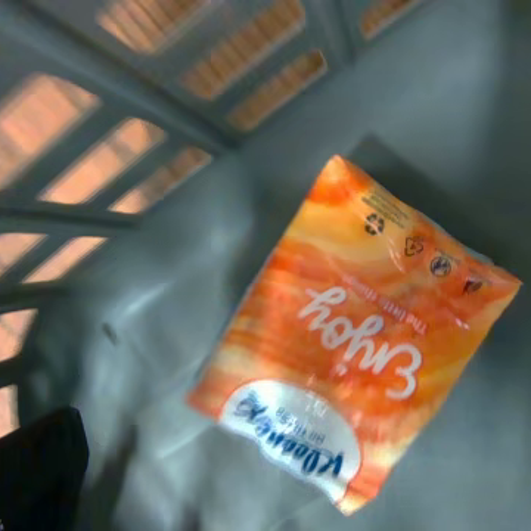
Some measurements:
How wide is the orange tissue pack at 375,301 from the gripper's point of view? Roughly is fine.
Close to 0.05 m.
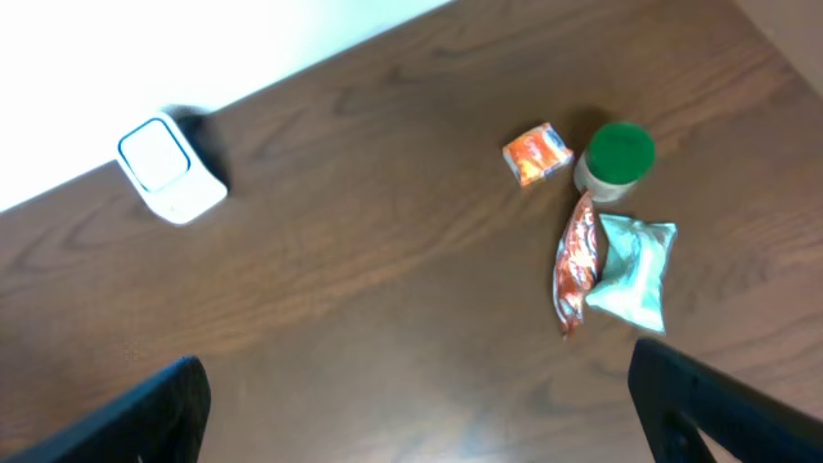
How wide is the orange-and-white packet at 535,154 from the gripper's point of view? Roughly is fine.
Close to 0.07 m.
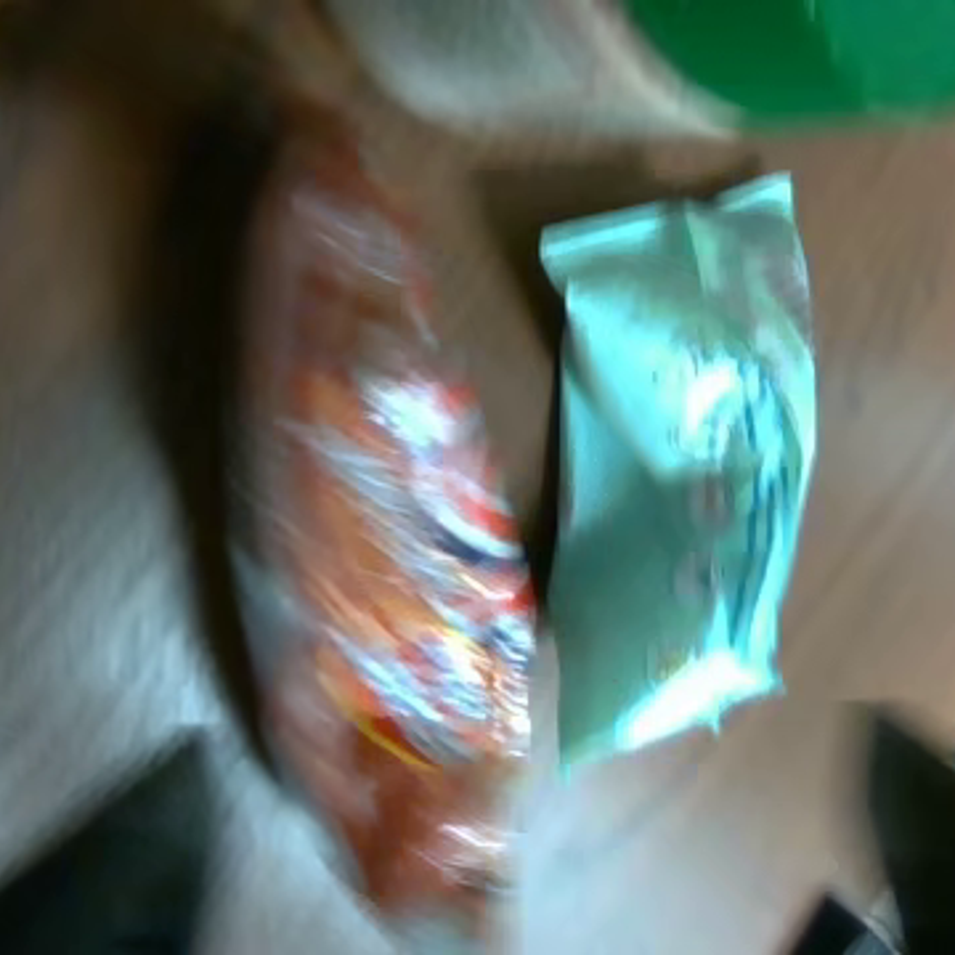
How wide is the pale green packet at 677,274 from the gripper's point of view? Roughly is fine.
Close to 0.05 m.
